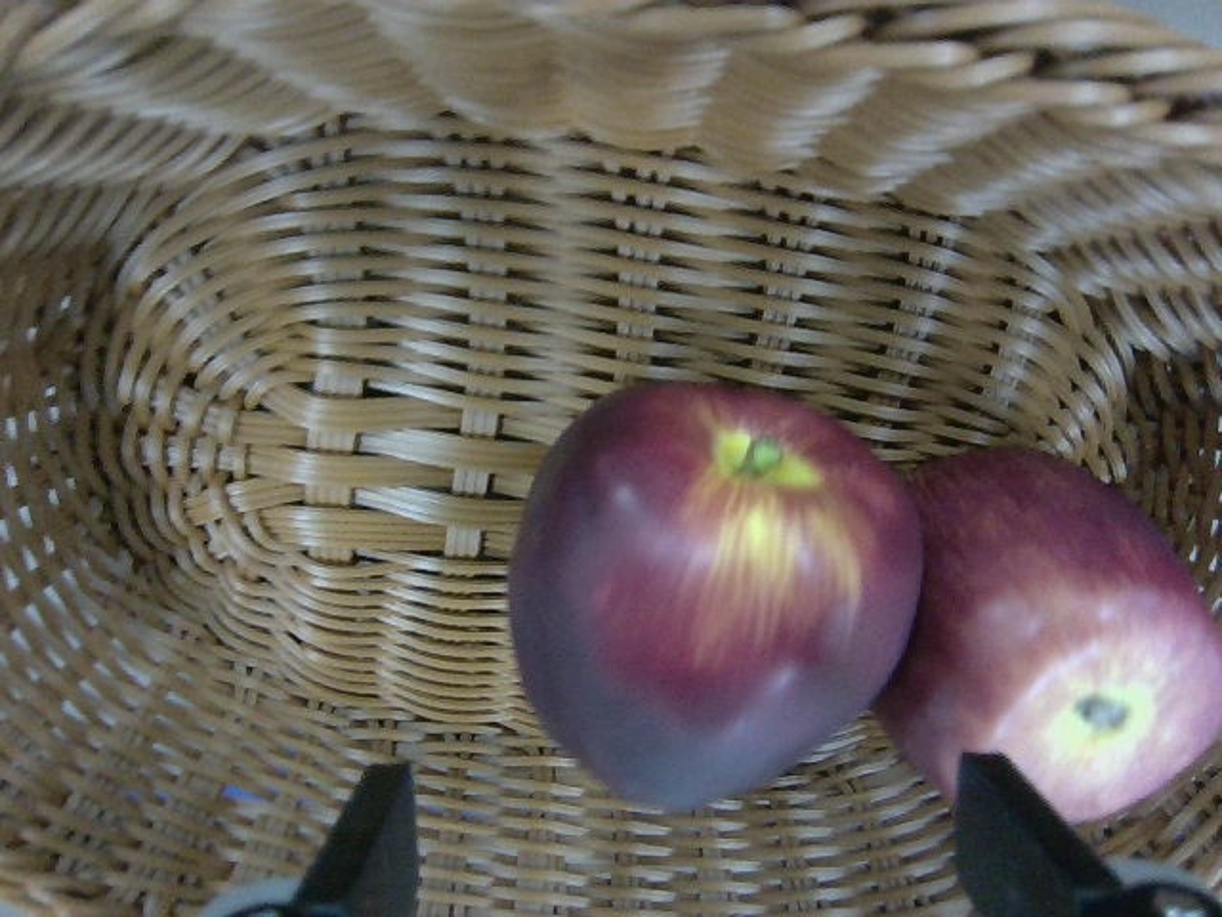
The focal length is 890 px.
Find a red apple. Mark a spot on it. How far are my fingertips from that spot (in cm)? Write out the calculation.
Where the fingertips would meet: at (680, 778), depth ≈ 16.0 cm
Red apple: at (715, 568), depth ≈ 15.6 cm
Ahead = object depth - fingertip depth = 15.6 - 16.0 = -0.4 cm
Right of the fingertips ≈ 0.6 cm
Down from the fingertips ≈ -3.8 cm
Total distance = √(ahead² + right² + down²) = √((-0.4)² + 0.6² + (-3.8)²) = 3.9 cm
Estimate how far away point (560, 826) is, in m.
0.259
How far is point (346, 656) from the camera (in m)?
0.240
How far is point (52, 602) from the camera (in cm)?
21.2
